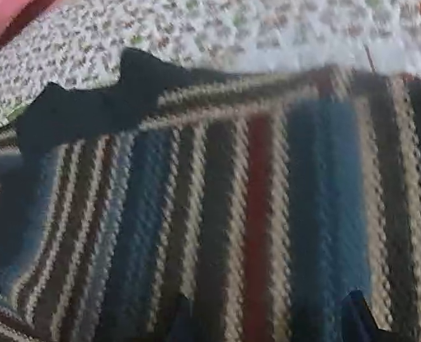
The range from the camera to the point at (382, 210) is 15 cm.
Relative to the camera, the point at (111, 328) sits at a depth of 20 cm.
The depth of the point at (11, 207) is 30 cm.
The vector from the point at (11, 207) to the point at (111, 328) has a length of 17 cm.
The point at (274, 111) appears at a camera distance of 20 cm.
